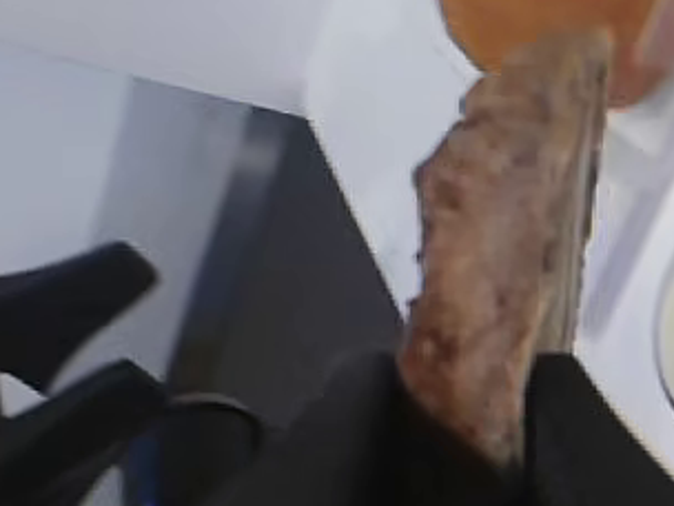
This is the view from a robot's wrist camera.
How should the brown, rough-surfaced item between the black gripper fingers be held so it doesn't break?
Gently, with a light grip
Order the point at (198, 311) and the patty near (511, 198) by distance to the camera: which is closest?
the patty near (511, 198)
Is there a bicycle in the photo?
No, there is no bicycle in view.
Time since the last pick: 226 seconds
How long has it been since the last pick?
It has been 226 seconds since the last pick.
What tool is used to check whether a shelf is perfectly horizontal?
A spirit level
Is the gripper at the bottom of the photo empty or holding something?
Holding something
